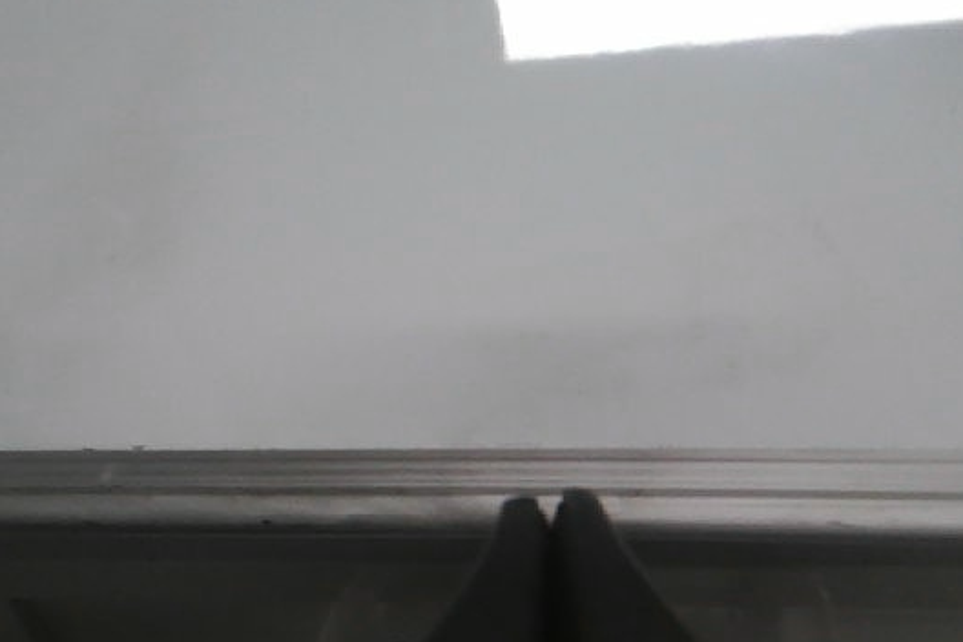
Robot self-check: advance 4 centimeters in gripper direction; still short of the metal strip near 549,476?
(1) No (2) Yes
2
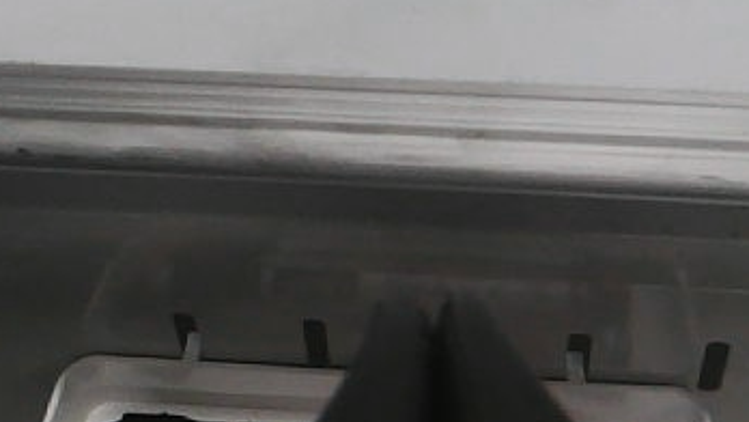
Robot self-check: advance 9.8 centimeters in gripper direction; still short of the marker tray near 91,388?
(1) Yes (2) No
1
